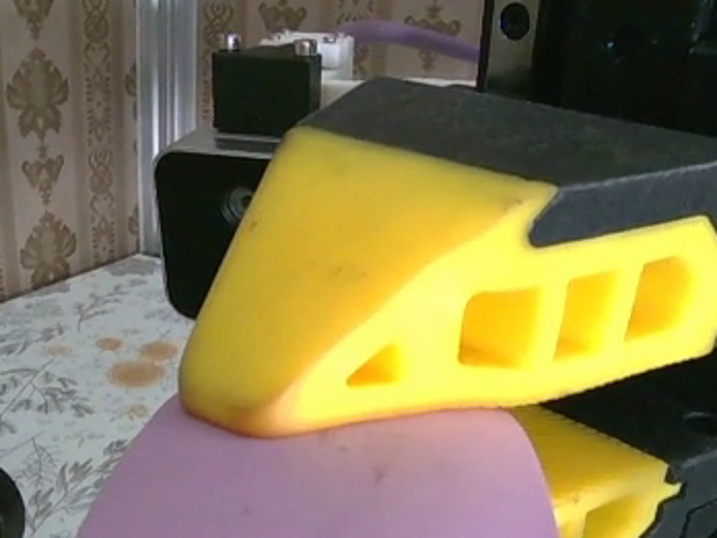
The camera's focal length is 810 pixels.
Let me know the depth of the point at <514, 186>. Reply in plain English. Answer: About 7.9 cm.
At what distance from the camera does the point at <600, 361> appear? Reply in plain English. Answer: Roughly 9.2 cm from the viewpoint.
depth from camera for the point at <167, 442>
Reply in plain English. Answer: 7.5 cm, roughly.
